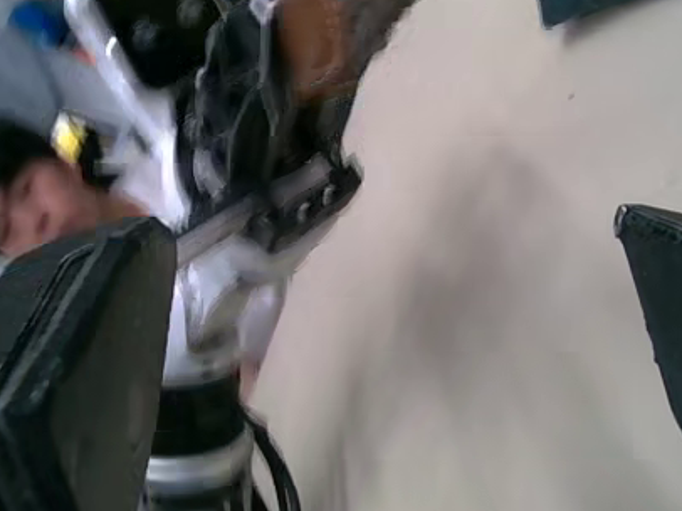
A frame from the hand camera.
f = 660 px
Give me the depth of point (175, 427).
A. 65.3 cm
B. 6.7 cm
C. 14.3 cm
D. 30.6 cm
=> D
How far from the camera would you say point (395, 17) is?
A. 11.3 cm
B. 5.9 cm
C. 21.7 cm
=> A
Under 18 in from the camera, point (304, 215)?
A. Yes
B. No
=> A
